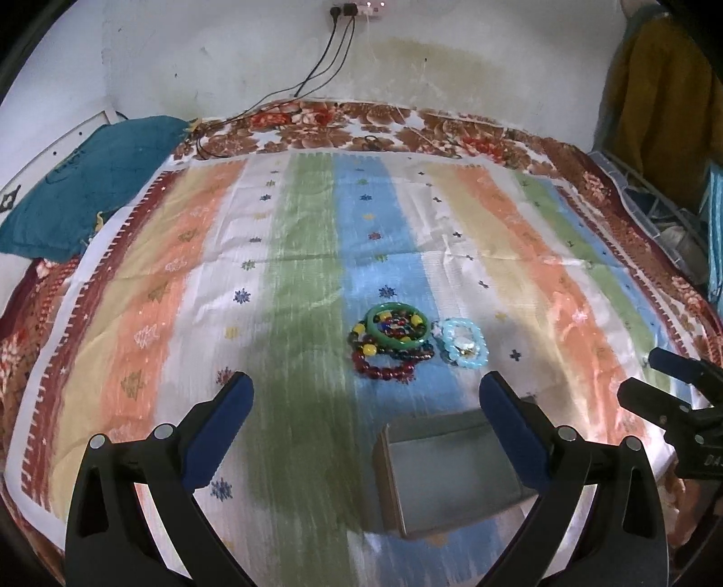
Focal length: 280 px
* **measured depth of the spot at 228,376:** 25.4 cm
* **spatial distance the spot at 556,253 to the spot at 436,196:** 27.8 cm
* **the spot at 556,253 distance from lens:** 46.4 cm
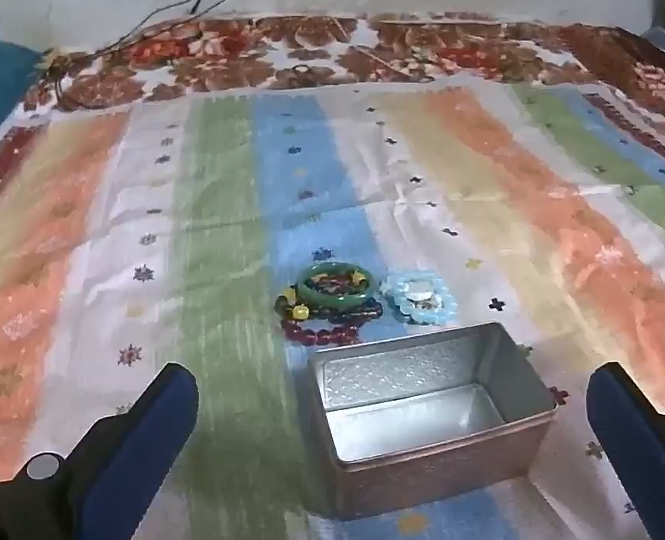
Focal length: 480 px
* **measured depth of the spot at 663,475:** 6.7 cm
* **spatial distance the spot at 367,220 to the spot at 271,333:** 19.1 cm
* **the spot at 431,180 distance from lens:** 60.0 cm
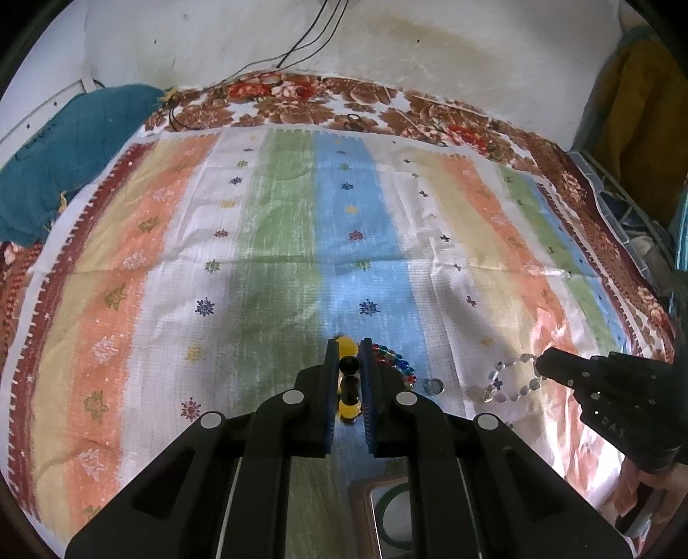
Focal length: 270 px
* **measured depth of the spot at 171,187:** 36.2 cm
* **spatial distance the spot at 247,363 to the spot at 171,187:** 34.4 cm
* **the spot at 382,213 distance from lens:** 40.4 cm
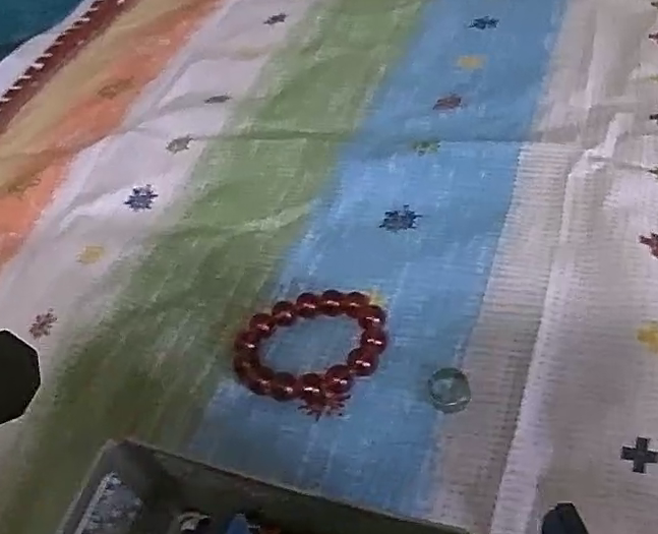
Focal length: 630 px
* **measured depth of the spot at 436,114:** 40.7 cm
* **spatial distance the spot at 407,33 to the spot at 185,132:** 19.3 cm
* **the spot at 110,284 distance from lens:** 37.0 cm
